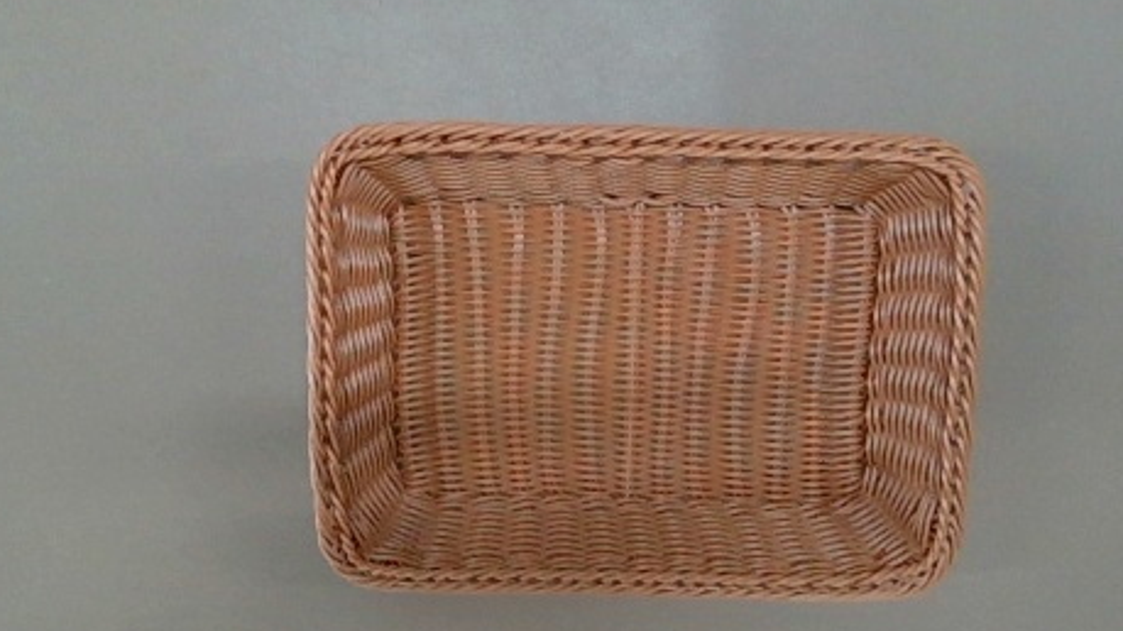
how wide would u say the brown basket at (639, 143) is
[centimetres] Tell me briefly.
Edge to edge, the brown basket at (639, 143) spans 24 cm.
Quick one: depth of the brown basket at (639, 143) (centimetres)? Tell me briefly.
The estimated depth of the brown basket at (639, 143) from the camera is 46 cm.
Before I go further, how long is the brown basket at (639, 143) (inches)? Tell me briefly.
The estimate for the length of the brown basket at (639, 143) is 13 in.
